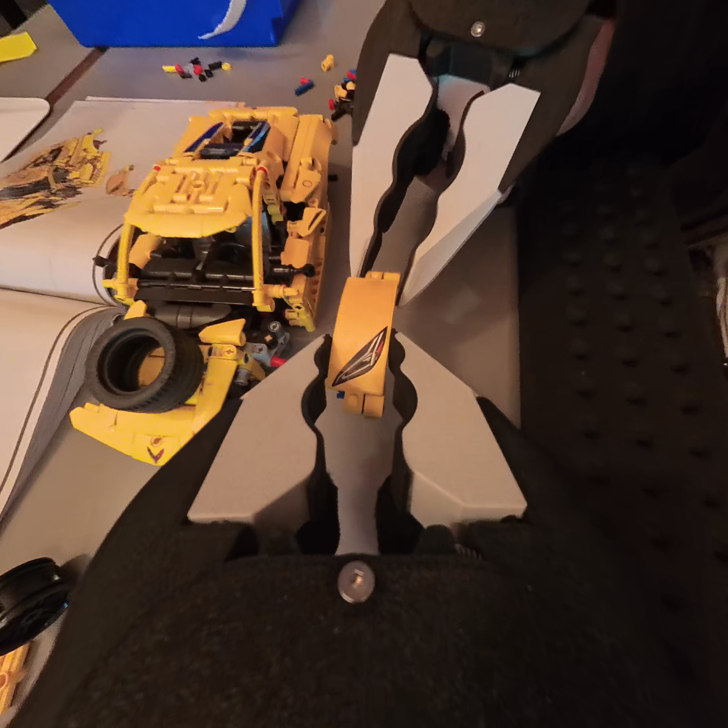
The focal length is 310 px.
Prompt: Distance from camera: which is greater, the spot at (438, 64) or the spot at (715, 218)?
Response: spot at (715, 218)

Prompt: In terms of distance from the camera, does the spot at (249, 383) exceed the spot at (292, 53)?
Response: no

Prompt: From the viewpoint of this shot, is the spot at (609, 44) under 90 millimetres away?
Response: no

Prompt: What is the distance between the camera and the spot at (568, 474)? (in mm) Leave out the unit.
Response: 148

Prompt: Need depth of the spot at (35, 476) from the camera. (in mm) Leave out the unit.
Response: 182

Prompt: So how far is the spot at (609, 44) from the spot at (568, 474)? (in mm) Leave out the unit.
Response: 235

